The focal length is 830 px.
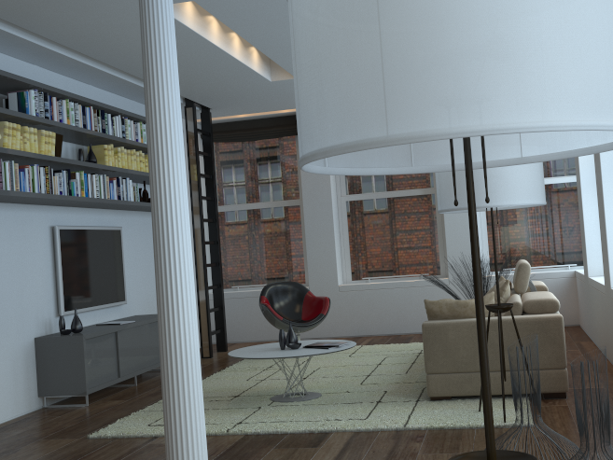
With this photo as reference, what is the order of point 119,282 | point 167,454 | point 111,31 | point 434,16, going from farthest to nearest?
point 119,282 → point 111,31 → point 167,454 → point 434,16

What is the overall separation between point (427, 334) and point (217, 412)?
65.3 inches

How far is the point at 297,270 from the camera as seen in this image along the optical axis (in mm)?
11228

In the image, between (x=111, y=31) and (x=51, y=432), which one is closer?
(x=51, y=432)

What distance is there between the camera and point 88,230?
802 cm

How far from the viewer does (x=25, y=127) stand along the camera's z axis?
6.60m

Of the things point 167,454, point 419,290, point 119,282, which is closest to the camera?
point 167,454

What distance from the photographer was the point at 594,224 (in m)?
8.56

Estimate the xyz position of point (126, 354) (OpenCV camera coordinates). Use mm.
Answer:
(-1677, 1157, 7777)

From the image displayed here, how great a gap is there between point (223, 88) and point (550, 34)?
787 cm

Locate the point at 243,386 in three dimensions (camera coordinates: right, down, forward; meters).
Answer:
(-0.56, 1.38, 7.32)

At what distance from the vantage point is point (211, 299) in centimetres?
1116

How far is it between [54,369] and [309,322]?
2935 mm

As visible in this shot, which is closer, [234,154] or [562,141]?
[562,141]

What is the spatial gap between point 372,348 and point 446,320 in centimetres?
329

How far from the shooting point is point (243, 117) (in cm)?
1107

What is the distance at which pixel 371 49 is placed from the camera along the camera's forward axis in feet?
4.67

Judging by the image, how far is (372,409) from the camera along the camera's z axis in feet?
19.3

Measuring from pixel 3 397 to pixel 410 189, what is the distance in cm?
600

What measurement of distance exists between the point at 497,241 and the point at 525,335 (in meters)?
4.89

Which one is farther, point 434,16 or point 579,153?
point 579,153

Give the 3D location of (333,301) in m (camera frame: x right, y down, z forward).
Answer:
(0.35, 0.93, 10.77)

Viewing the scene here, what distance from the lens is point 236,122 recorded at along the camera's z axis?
37.2 ft
